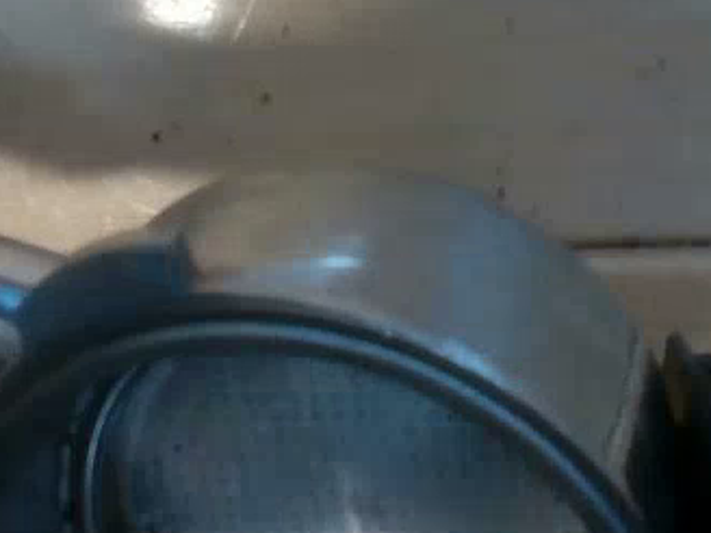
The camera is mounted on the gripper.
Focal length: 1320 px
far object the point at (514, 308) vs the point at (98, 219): The point at (98, 219).
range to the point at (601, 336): 111 mm.
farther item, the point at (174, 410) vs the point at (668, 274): The point at (668, 274).
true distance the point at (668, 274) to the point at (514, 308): 53 mm.
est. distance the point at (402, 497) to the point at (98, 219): 63 mm.
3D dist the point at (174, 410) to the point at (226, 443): 5 mm.
